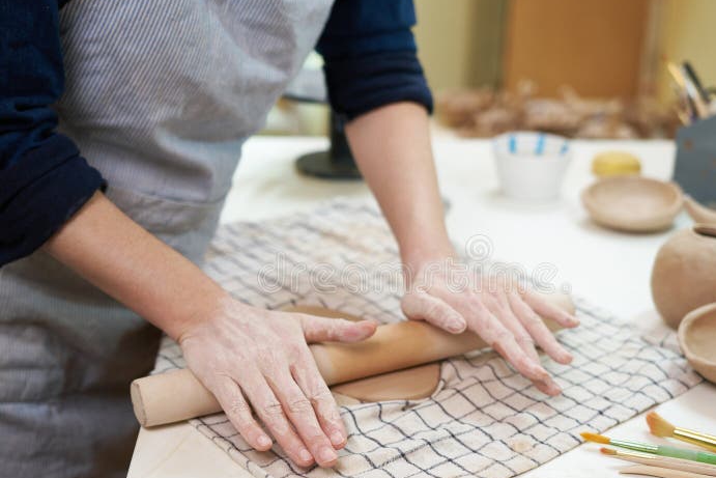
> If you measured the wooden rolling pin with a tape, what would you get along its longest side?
about 40.6 cm
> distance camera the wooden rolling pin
about 101.3 cm
